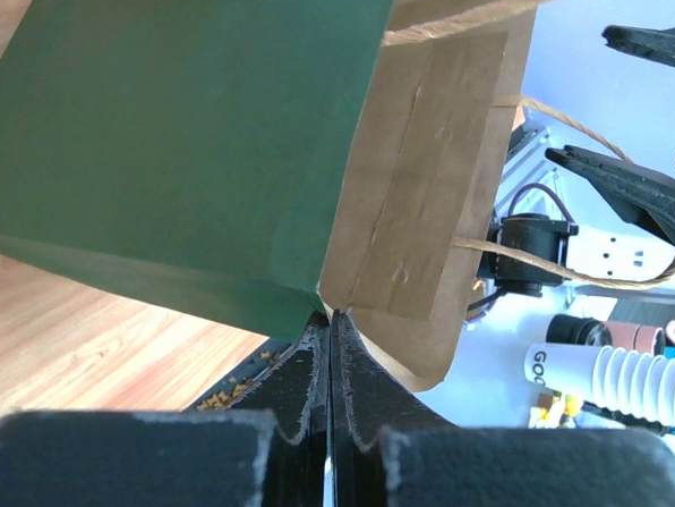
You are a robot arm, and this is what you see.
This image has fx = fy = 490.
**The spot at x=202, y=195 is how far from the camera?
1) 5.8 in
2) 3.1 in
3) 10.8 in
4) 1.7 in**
1

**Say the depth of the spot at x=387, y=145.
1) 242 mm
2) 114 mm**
1

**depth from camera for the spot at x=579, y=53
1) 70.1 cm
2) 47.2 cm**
1

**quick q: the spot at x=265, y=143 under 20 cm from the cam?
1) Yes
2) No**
1

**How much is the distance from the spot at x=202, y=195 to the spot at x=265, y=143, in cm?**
2.5 cm

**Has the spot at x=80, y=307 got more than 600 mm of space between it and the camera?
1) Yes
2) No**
2

